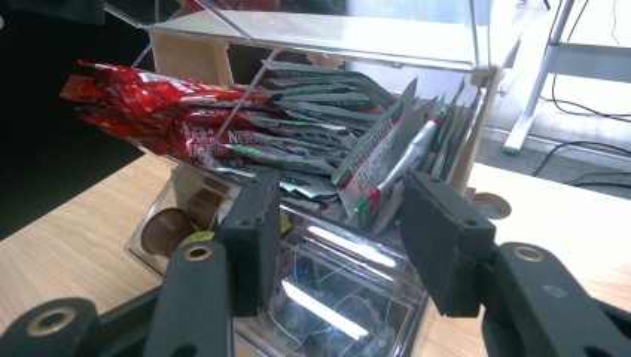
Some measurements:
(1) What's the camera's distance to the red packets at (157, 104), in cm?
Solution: It's about 17.8 cm away.
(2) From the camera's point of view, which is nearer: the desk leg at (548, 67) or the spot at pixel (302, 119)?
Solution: The spot at pixel (302, 119) is closest.
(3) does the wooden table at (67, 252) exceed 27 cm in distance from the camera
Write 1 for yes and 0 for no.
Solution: 1
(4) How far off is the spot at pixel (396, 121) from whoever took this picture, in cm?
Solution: Its depth is about 16.4 cm.
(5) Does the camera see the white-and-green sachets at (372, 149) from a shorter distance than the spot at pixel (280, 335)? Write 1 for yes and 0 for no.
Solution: 1
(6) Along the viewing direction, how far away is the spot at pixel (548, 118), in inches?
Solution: Its depth is about 67.2 in.
